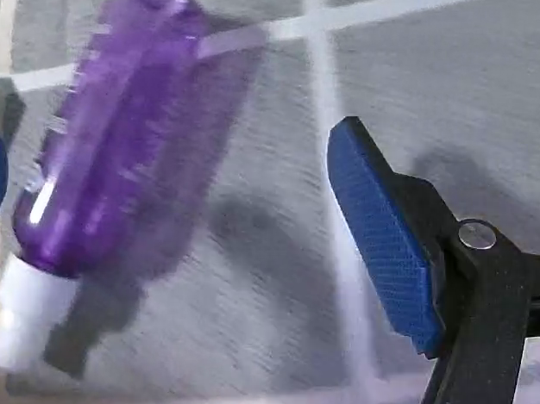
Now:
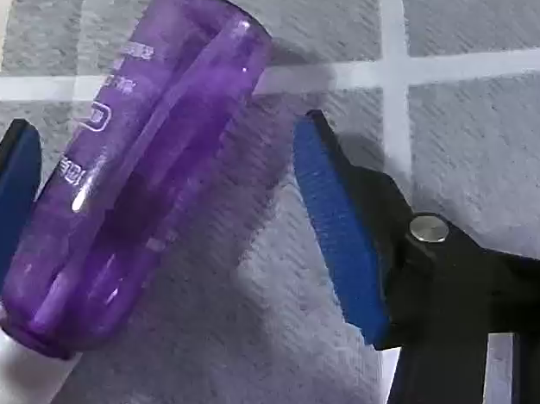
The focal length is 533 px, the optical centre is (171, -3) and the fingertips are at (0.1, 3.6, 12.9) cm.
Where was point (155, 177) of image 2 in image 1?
[122, 131]
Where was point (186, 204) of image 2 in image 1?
[154, 149]
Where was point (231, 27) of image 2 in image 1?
[171, 4]
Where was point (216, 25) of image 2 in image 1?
[158, 3]
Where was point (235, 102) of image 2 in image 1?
[180, 62]
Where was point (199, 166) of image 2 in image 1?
[160, 117]
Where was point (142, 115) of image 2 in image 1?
[108, 84]
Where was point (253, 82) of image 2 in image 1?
[194, 45]
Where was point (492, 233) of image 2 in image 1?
[422, 149]
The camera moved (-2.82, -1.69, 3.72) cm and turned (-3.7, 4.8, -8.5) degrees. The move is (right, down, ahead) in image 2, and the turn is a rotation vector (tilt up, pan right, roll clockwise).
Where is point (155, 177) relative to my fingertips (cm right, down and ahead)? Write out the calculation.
Match in image 1: (122, 131)
Lens distortion: small
With the camera's turn undone = (122, 131) rotated by (3.7, -4.8, 8.5) degrees = (61, 85)
Disparity in x = 61 - 155 = -94 px
Pixels from centre = 61 - 171 = -110 px
Depth = (focal length * move right - pixels from centre * move ahead) / disparity = (533 * (-2.82) - (-110) * 3.72) / (-94) = (-1503.06 - (-409.2)) / (-94) = -1093.86 / (-94) = 11.6 cm
Right of the camera ≈ -0.4 cm
Down from the camera ≈ 4.1 cm
Offset = (right, down, depth) - fingertips = (-0.4, 4.1, 11.6) - (0.1, 3.6, 12.9) = (-0.5, 0.5, -1.3) cm
Between the fingers? yes
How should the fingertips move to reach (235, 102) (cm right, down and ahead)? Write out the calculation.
Match in image 1: (180, 62)
Lens distortion: small
With the camera's turn undone = (180, 62) rotated by (3.7, -4.8, 8.5) degrees = (128, 25)
Disparity in x = 128 - 235 = -107 px
Pixels from centre = 128 - 171 = -43 px
Depth = (focal length * move right - pixels from centre * move ahead) / disparity = (533 * (-2.82) - (-43) * 3.72) / (-107) = (-1503.06 - (-159.96)) / (-107) = -1343.1 / (-107) = 12.6 cm
Right of the camera = (x - centre x) * depth / focal length = (235 - 171) * 12.6 / 533 = 1.5 cm
Down from the camera = (y - centre y) * depth / focal length = (102 - (-3)) * 12.6 / 533 = 2.5 cm
Offset = (right, down, depth) - fingertips = (1.5, 2.5, 12.6) - (0.1, 3.6, 12.9) = (1.4, -1.1, -0.3) cm
Between the fingers? maybe
